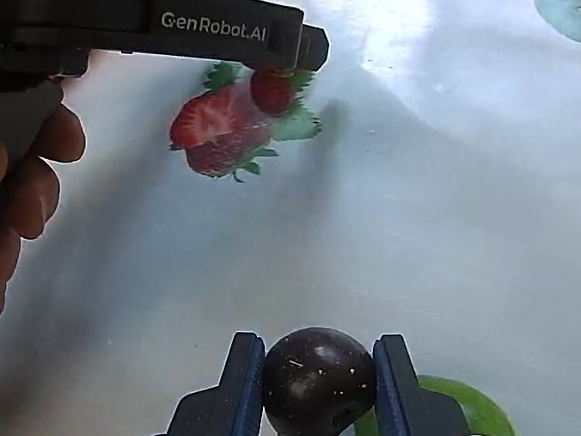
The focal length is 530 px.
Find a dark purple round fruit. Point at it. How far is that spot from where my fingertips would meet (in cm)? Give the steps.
Where the fingertips would meet: pixel (318, 359), depth: about 12.9 cm
Dark purple round fruit: pixel (317, 371), depth: about 11.0 cm
Ahead = object depth - fingertip depth = 11.0 - 12.9 = -1.9 cm
Right of the fingertips: about 0.0 cm
Down from the fingertips: about -0.3 cm
Straight-line distance = sqrt(ahead^2 + right^2 + down^2) = sqrt((-1.9)^2 + 0.0^2 + (-0.3)^2) = 1.9 cm
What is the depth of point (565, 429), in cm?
12.5
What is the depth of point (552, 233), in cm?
16.2
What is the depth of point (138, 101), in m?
0.267
